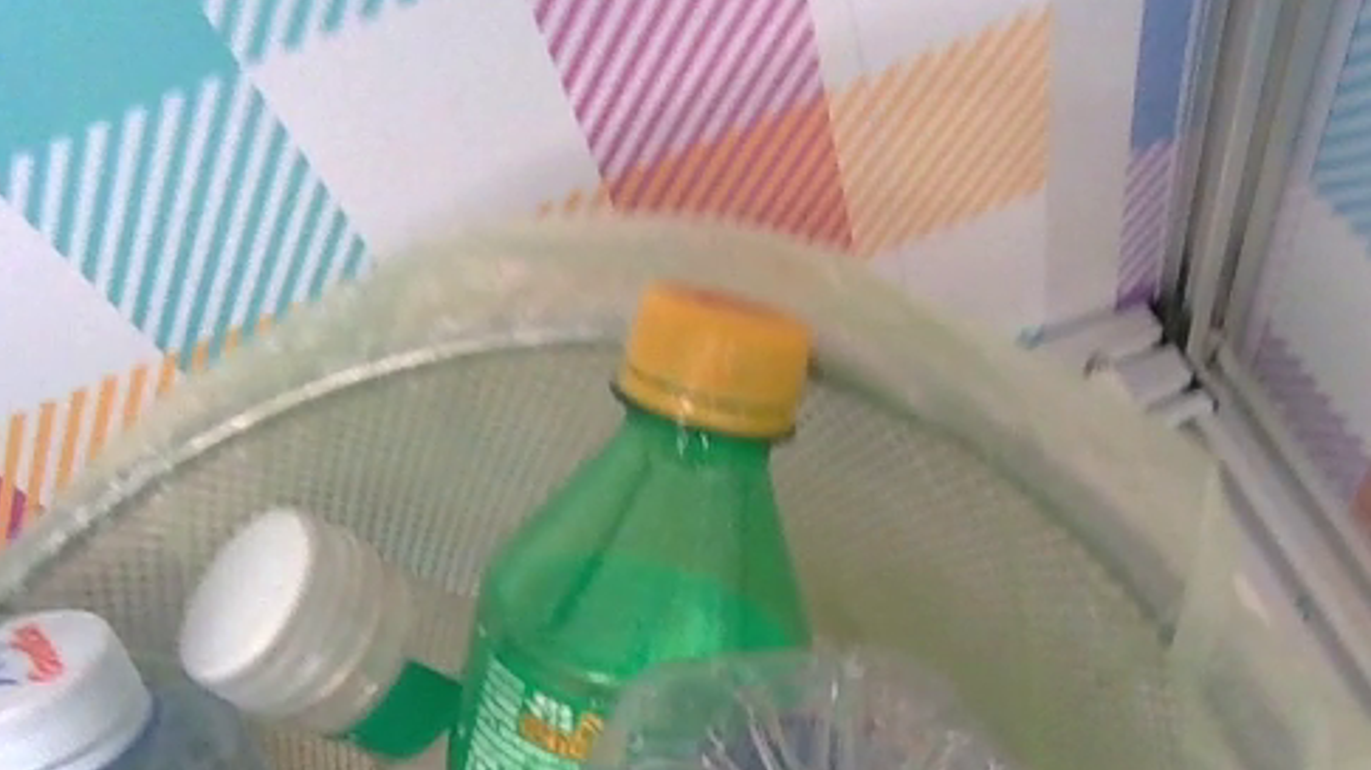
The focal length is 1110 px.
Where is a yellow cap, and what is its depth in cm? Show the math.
Location: (712, 359)
Endpoints: (631, 338), (803, 385)
Apparent span = sqrt((803 - 631)^2 + (385 - 338)^2) = 178 px
Real span: about 2.9 cm
Distance from the camera = focal length * real span / apparent span = 1110 * 2.9 / 178 = 18.1 cm
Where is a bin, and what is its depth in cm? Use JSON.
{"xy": [994, 523], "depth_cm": 19.9}
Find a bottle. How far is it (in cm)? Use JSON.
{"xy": [655, 562], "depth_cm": 18.8}
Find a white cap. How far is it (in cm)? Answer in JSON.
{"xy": [43, 698], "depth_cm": 19.0}
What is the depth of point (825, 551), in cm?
24.7
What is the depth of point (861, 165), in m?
0.44
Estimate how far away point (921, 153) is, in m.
0.44
